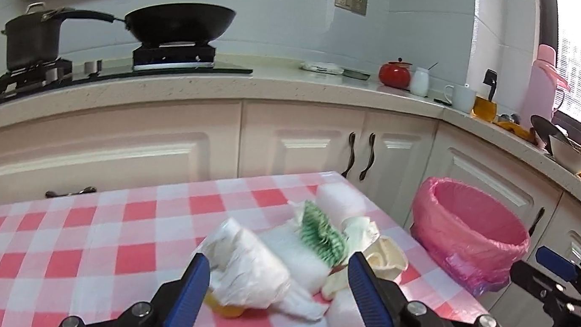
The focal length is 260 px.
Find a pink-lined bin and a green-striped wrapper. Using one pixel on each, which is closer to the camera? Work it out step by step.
Pink-lined bin: pixel (471, 236), depth ≈ 30.0 cm
Green-striped wrapper: pixel (321, 234), depth ≈ 27.2 cm
Comparison: 27.2 < 30.0
Closer: green-striped wrapper
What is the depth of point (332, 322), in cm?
23.6
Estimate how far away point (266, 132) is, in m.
0.513
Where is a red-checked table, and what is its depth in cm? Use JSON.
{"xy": [69, 253], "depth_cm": 27.3}
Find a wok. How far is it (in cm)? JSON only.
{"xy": [181, 24], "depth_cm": 49.0}
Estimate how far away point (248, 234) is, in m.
0.219
